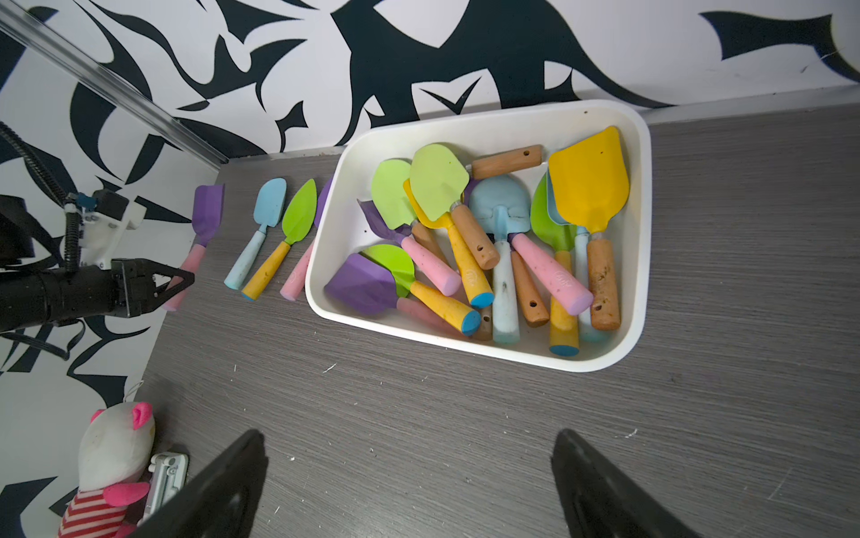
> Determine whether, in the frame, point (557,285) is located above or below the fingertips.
above
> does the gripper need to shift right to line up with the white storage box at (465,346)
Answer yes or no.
yes
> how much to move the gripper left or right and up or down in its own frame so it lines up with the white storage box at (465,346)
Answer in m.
right: 0.046 m and down: 0.094 m
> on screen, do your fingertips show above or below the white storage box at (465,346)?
below
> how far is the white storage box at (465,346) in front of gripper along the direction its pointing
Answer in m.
~0.158 m
